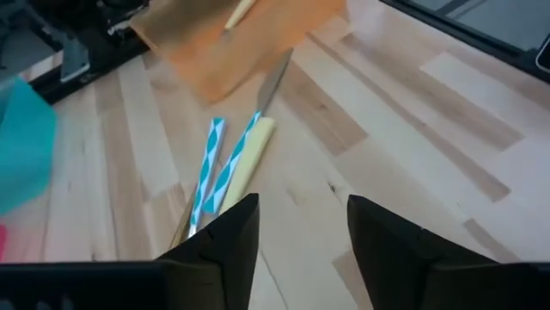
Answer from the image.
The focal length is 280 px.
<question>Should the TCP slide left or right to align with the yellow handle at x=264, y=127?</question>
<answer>left</answer>
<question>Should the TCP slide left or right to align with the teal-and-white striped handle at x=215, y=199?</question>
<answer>left</answer>
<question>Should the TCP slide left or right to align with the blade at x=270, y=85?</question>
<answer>left</answer>
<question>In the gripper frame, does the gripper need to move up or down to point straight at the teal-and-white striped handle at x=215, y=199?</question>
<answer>down</answer>
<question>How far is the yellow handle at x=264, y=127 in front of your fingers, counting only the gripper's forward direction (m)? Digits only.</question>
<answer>0.173</answer>
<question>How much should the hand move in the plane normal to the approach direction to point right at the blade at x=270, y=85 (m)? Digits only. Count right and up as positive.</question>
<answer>-0.020, 0.024</answer>
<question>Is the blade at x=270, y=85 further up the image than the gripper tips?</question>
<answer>yes</answer>
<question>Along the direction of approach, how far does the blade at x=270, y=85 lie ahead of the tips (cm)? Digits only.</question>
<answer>23.0</answer>
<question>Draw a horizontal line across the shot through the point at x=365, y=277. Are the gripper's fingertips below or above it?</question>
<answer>above</answer>
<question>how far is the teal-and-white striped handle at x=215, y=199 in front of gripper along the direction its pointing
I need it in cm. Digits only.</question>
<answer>12.0</answer>
